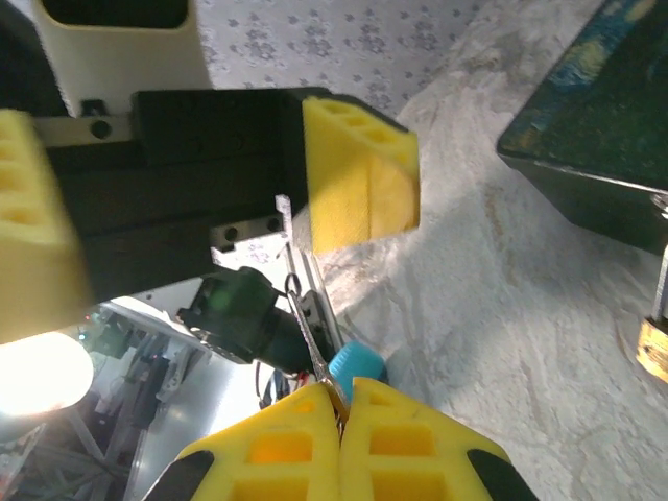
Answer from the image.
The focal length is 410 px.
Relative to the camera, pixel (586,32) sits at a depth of 24.5 cm.
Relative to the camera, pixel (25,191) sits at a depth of 7.4 cm.
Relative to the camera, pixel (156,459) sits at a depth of 72.4 cm.
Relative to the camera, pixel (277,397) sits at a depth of 49.2 cm.
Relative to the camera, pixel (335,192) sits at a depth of 13.9 cm.
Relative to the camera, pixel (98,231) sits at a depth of 13.5 cm.
